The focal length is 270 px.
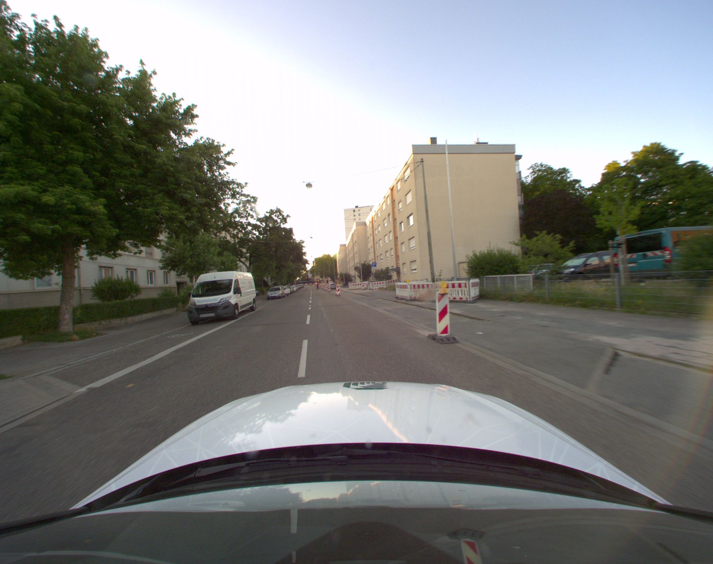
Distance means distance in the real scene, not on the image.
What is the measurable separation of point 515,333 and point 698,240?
5796 mm

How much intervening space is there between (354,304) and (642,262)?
14262 millimetres

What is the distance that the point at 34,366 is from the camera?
20.8ft

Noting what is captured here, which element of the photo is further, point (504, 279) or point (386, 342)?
point (504, 279)

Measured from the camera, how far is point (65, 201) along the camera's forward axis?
25.5 feet

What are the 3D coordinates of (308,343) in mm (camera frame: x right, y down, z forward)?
(-1389, 1644, 7030)

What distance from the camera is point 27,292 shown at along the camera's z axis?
1881cm

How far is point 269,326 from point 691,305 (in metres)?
12.4

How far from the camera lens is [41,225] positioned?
745 cm

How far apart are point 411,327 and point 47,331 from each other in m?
13.7

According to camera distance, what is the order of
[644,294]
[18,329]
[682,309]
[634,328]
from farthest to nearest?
[18,329] → [644,294] → [682,309] → [634,328]

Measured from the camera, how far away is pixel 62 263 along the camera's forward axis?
10.3 metres

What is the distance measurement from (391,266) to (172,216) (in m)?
35.9

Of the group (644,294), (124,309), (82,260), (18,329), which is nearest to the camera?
(644,294)

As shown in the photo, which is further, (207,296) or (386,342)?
(207,296)

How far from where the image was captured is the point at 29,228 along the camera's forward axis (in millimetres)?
7322

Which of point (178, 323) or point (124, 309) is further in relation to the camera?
point (124, 309)

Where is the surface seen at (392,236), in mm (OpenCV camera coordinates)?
(4781, -6814, 41661)

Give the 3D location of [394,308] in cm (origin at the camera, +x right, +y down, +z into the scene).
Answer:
(176, 145, 1418)

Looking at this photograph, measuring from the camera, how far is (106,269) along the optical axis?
22713 mm

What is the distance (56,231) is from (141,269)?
23.5m

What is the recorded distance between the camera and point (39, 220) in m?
7.70

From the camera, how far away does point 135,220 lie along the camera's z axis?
10.5 m
